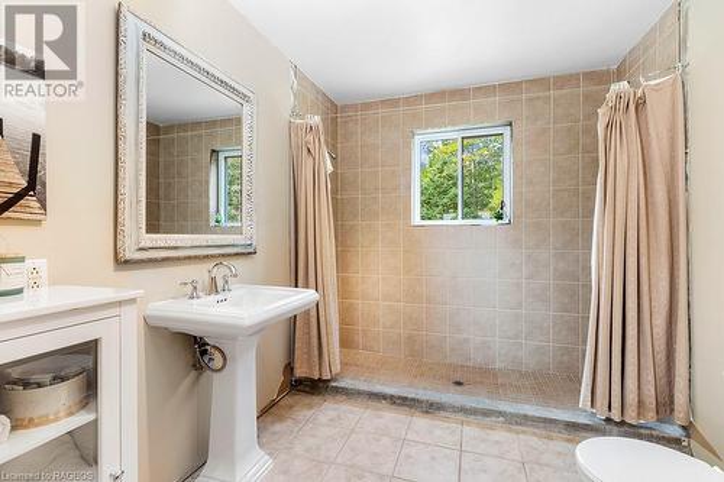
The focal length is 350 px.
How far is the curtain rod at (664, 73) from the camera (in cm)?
183.7
